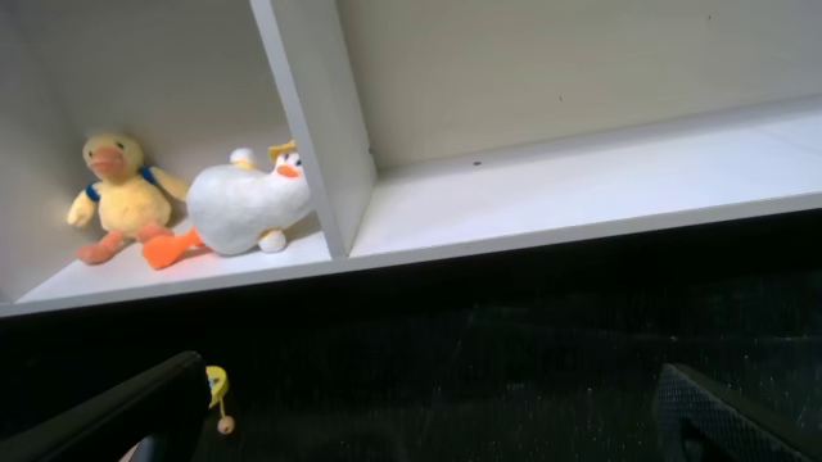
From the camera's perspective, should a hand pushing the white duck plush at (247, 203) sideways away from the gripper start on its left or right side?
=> right
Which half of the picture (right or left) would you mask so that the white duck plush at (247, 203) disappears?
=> left
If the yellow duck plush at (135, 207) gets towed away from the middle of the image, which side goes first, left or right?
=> left
